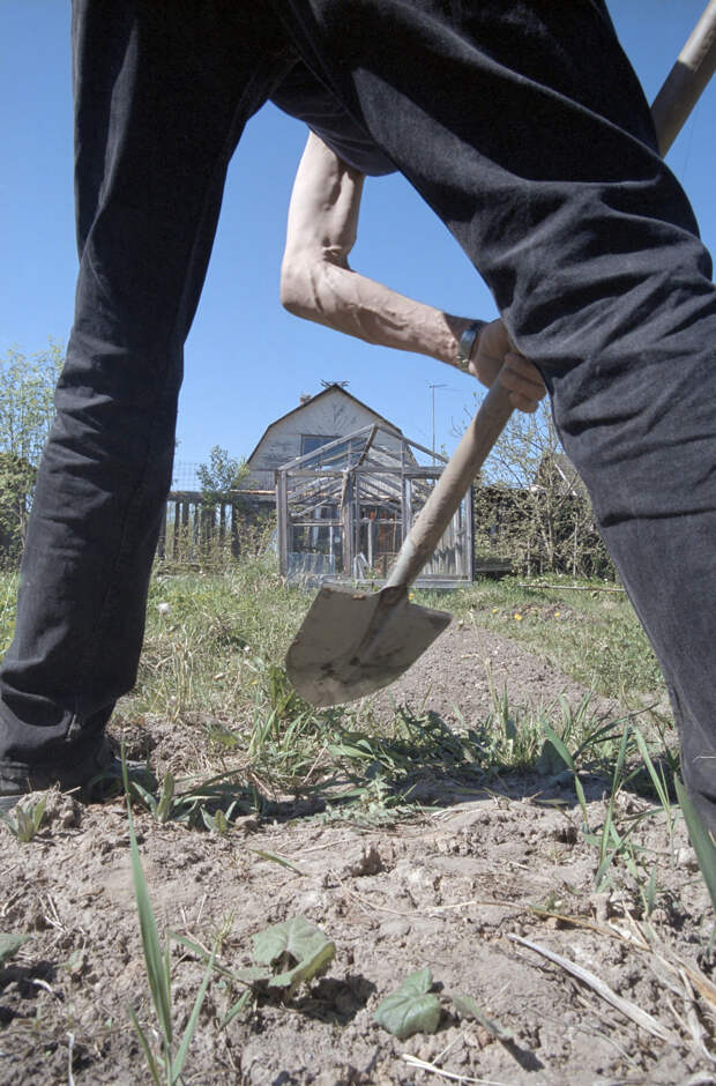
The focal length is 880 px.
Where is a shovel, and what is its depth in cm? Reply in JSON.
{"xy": [388, 617], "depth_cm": 128.6}
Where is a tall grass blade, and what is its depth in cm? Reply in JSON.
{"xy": [149, 936], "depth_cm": 65.1}
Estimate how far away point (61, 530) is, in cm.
105.3
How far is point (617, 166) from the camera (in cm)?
75.0
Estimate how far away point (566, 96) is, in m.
0.752
